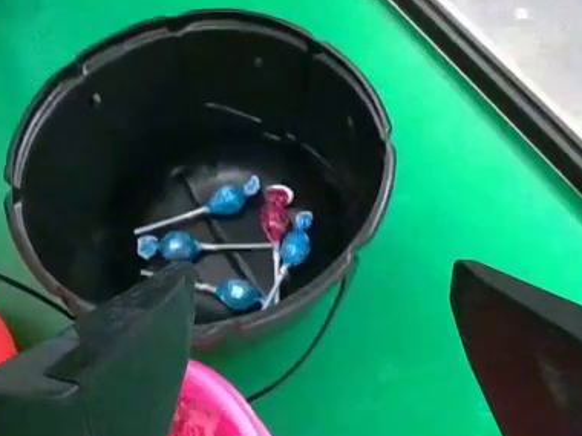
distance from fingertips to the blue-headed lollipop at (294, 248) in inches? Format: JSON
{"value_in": 8.9}
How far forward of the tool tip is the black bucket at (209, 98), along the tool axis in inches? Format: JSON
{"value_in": 8.8}
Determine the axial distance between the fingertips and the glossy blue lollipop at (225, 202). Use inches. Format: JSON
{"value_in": 9.1}
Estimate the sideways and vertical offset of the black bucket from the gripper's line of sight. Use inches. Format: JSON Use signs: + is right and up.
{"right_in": -2.3, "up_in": 0.1}
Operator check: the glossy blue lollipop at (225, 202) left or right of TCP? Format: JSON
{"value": "left"}
